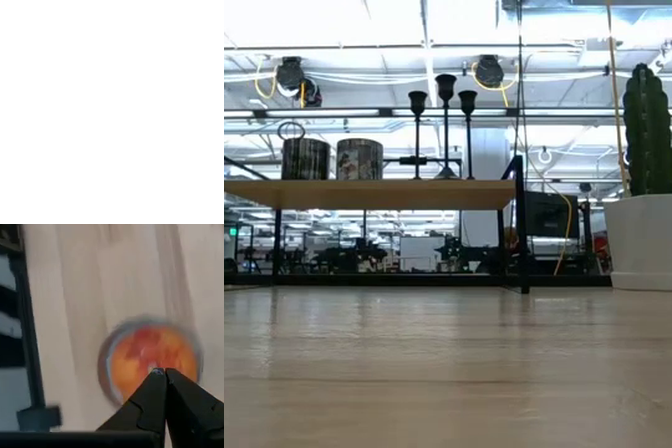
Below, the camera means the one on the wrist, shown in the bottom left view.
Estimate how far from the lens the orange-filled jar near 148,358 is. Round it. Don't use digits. nineteen centimetres
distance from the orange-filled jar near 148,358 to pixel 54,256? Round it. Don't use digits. nineteen centimetres
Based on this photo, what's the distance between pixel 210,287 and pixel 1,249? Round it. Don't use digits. twenty-four centimetres
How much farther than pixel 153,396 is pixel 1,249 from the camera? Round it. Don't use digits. twenty-three centimetres
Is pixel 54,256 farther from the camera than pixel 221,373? yes
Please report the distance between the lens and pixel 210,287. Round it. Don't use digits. twenty-five centimetres
